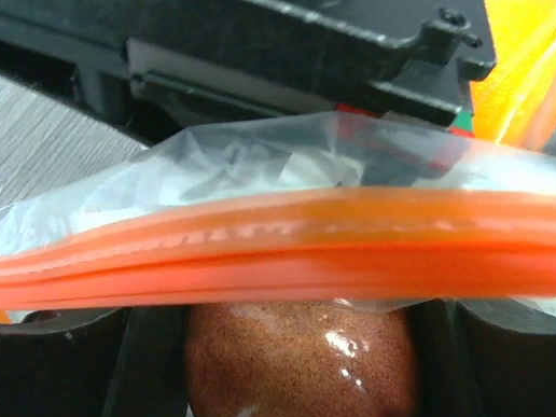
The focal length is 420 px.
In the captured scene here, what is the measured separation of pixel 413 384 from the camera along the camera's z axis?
71 mm

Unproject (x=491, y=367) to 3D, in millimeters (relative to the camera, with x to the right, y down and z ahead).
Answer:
(25, 19, 48)

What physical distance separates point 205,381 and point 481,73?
0.227ft

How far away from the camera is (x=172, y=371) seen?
0.242 ft

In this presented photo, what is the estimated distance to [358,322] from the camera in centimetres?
7.8

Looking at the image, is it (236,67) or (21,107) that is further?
(21,107)

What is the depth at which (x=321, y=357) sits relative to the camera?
2.85 inches

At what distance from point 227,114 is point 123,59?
0.78 inches

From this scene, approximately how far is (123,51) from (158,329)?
4.4 centimetres

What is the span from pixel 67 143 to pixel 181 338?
0.477 feet

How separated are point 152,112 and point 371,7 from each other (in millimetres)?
59

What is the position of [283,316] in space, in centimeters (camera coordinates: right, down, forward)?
(0.1, 1.9, 7.6)

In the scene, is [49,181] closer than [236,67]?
No

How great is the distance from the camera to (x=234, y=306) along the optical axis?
0.257ft

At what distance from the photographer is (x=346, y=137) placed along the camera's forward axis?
0.058 m

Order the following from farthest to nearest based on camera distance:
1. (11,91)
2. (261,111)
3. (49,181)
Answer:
(11,91) > (49,181) > (261,111)

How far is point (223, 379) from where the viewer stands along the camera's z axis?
0.076 meters

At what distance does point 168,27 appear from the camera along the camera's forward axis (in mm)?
48

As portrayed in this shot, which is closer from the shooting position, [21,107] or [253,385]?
[253,385]

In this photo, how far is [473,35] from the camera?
5.9cm

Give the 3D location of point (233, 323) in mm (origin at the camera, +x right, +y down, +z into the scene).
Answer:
(-8, 21, 77)

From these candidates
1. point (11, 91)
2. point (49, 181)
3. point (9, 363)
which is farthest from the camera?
point (11, 91)
